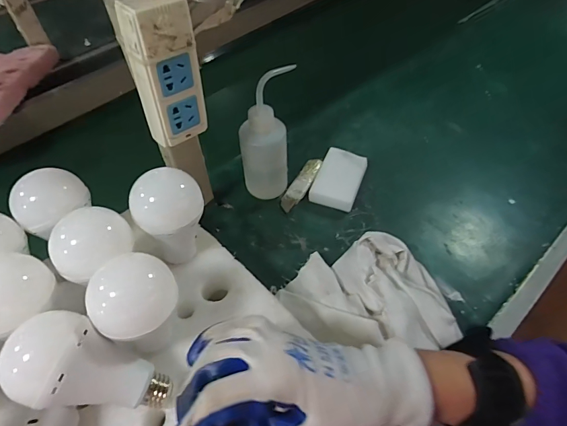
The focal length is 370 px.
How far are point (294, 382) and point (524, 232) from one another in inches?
17.21

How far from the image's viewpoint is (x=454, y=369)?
0.833ft

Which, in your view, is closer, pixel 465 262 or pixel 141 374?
pixel 141 374

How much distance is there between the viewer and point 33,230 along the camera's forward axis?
0.349 meters

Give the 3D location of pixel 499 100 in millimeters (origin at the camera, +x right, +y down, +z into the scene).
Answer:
(397, -207, 693)

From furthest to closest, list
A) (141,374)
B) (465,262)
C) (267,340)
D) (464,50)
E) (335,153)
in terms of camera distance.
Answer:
(464,50) → (335,153) → (465,262) → (141,374) → (267,340)

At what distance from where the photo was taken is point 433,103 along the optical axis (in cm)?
71.9

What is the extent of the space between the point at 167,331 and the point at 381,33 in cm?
89.6

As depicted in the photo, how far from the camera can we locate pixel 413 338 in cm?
37.2

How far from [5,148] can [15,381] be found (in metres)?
0.501

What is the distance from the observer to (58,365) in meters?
0.249

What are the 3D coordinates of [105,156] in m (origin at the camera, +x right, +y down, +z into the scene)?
(-0.331, -0.105, 0.695)

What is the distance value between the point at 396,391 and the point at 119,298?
0.660 feet

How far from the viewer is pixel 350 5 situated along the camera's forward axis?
0.983 metres

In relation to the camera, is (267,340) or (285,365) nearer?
(285,365)

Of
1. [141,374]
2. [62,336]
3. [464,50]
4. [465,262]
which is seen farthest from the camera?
[464,50]

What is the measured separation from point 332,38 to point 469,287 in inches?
32.02

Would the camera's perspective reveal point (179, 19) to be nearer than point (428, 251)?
Yes

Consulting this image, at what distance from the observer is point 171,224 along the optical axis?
0.340 metres

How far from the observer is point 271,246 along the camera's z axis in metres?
0.498

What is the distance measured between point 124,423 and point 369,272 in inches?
10.79

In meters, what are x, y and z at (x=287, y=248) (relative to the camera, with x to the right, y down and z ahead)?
(0.005, 0.047, 0.493)

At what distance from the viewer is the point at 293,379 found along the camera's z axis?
0.698ft
